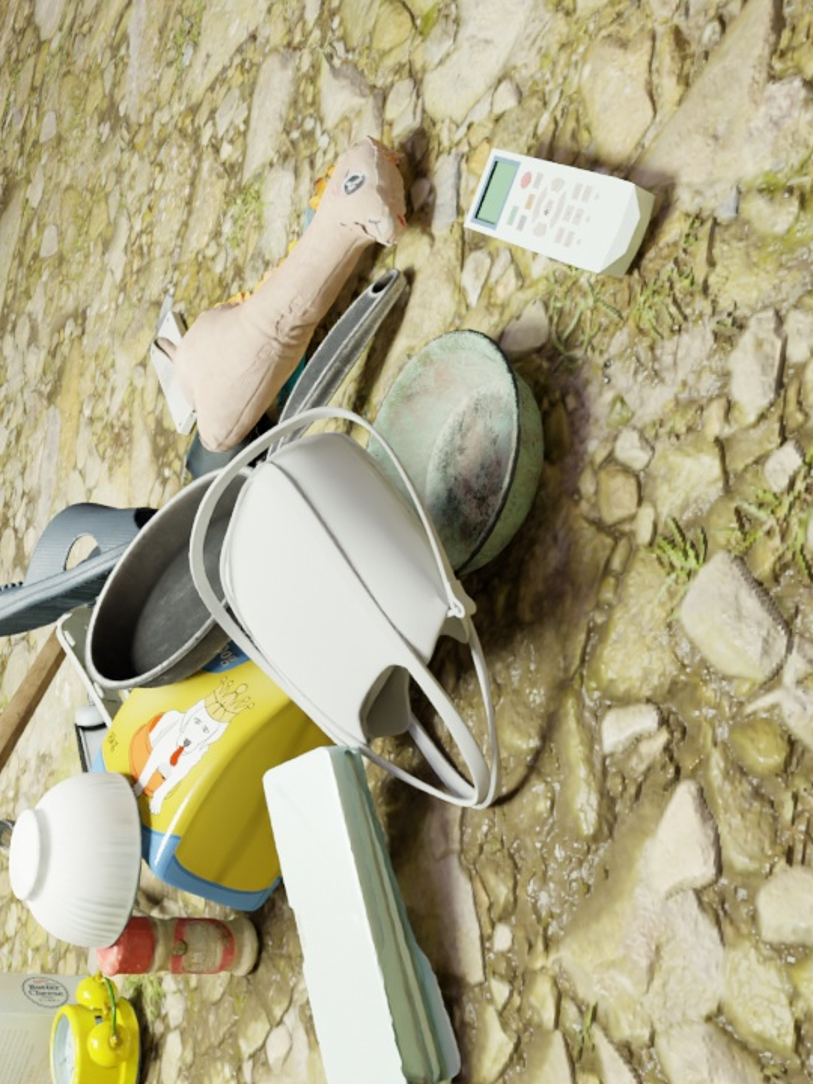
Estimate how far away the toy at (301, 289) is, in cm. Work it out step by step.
Edges: (395, 153), (193, 415)
Actual size ≈ 24.7 cm
Size in pixels = sqrt((395 - 193)^2 + (415 - 153)^2) = 331 px
Focal length ≈ 1380 px
Distance = focal length * actual size / size in pixels = 1380 * 24.7 / 331 = 103.0 cm
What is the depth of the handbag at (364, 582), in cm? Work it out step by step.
Edges: (290, 417), (486, 807)
Actual size ≈ 24.7 cm
Size in pixels = sqrt((486 - 290)^2 + (807 - 417)^2) = 436 px
Distance = focal length * actual size / size in pixels = 1380 * 24.7 / 436 = 78.2 cm
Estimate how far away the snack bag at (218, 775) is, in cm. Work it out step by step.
Edges: (243, 656), (162, 881)
Actual size ≈ 16.7 cm
Size in pixels = sqrt((243 - 162)^2 + (881 - 656)^2) = 239 px
Distance = focal length * actual size / size in pixels = 1380 * 16.7 / 239 = 96.4 cm
